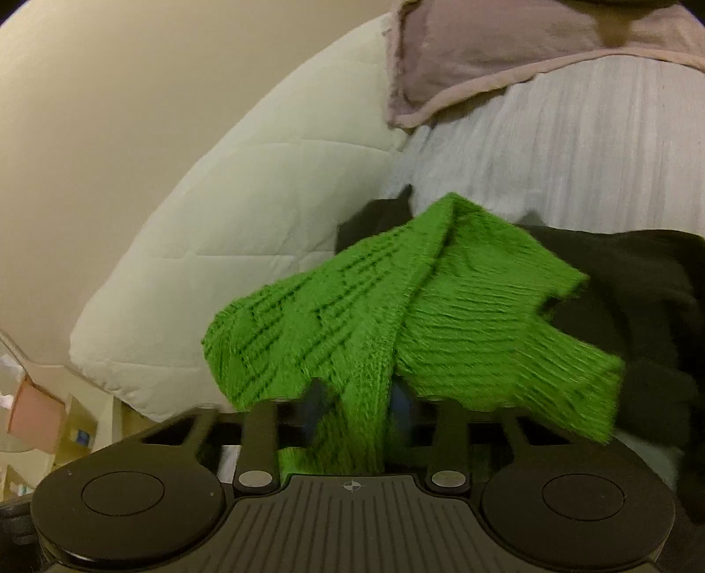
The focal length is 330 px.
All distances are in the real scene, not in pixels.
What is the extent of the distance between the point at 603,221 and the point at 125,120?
0.66m

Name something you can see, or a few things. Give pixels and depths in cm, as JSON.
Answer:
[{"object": "green sweater", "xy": [397, 318], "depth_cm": 16.2}, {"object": "black garment", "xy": [639, 282], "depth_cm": 14.6}]

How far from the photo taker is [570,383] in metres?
0.12

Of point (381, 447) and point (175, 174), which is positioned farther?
point (175, 174)

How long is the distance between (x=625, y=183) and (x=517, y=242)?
0.416 feet

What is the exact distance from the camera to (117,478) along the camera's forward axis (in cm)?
4.9

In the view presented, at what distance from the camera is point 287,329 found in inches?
8.46

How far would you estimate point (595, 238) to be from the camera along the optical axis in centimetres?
20.8

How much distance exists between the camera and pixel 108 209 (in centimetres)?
43.8

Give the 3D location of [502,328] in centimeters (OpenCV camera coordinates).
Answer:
(6.5, 0.9, 13.7)

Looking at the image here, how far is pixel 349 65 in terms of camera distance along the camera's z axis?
16.89 inches

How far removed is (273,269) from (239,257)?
2.06 inches

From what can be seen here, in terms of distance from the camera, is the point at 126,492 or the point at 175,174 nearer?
the point at 126,492

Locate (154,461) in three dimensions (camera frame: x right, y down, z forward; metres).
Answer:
(-0.044, 0.034, 0.058)

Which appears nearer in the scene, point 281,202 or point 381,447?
point 381,447

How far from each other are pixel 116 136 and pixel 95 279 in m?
0.26

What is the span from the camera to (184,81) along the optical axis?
1.356 feet

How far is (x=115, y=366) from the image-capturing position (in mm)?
415
